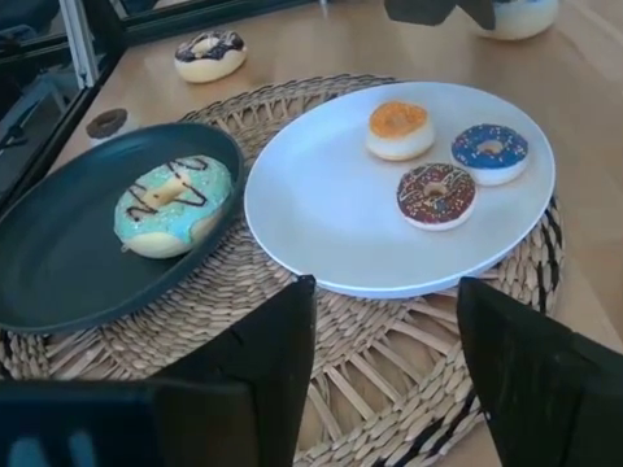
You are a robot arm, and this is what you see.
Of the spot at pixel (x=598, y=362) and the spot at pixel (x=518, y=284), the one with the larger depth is the spot at pixel (x=518, y=284).
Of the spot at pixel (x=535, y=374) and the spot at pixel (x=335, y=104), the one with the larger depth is the spot at pixel (x=335, y=104).
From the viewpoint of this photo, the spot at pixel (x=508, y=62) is 37.1 centimetres away.
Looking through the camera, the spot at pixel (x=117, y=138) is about 36.7 centimetres away.
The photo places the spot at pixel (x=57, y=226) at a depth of 34.3 centimetres.
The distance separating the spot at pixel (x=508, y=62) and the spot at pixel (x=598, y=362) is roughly 38.3 centimetres.
